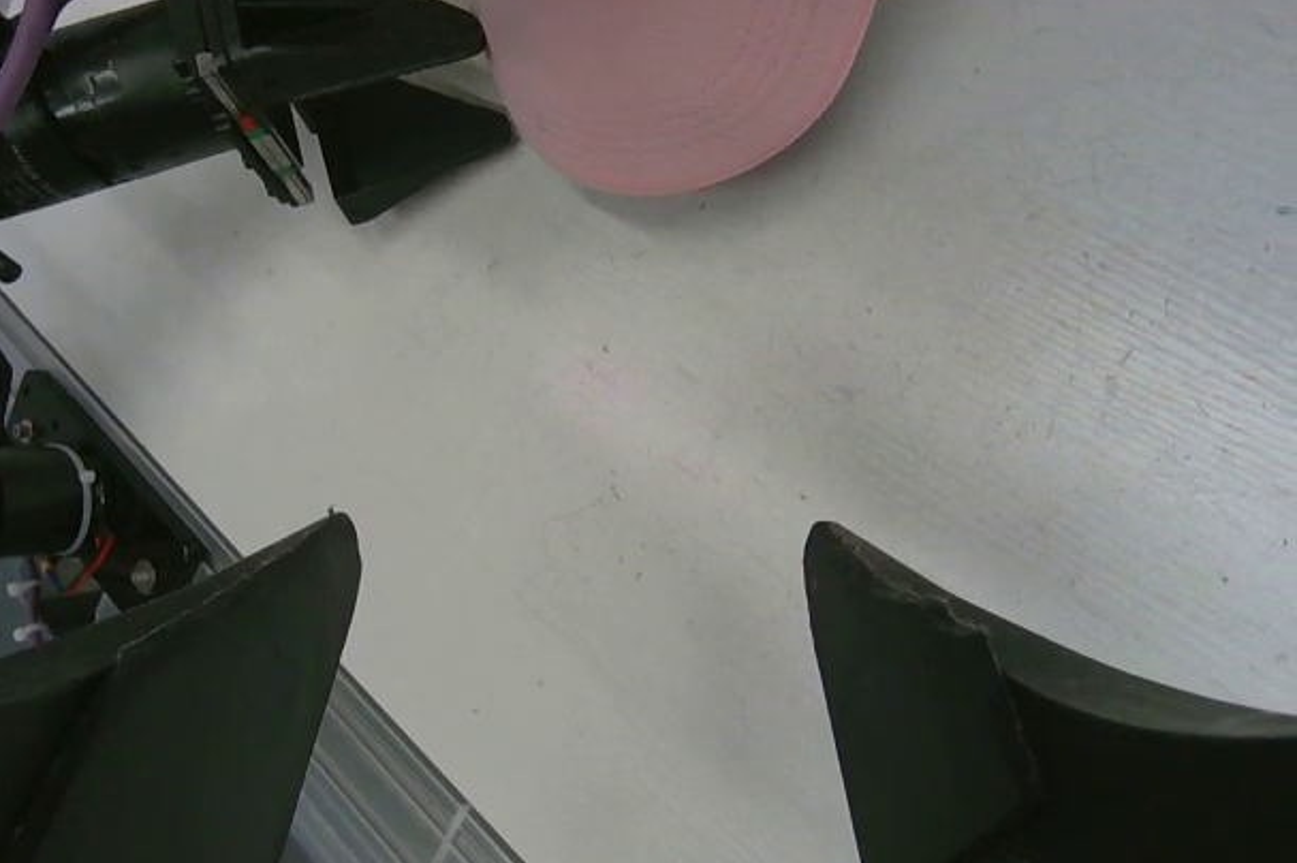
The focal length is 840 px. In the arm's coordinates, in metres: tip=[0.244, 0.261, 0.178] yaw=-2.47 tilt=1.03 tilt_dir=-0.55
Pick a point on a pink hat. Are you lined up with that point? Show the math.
Pink hat: at (667, 52)
Spot straight below the gripper: (825, 516)
Offset right in the image: about -0.021 m
Offset up in the image: about 0.131 m
Image right, in the arm's axes = (cos(yaw), sin(yaw)) = (cos(-2.47), sin(-2.47)) = (-0.783, -0.622)
Image up, in the arm's axes = (-sin(yaw), cos(yaw)) = (0.622, -0.783)
Move = offset right * image right + offset up * image up = -0.021 * (-0.783, -0.622) + 0.131 * (0.622, -0.783) = (0.098, -0.090) m
New position = tip + move = (0.244, 0.261) + (0.098, -0.090) = (0.342, 0.171) m
Length of the move = sqrt(0.098^2 + (-0.090)^2) = 0.133 m
Lined up (within 0.02 m)? 0.133 >= 0.02, so no
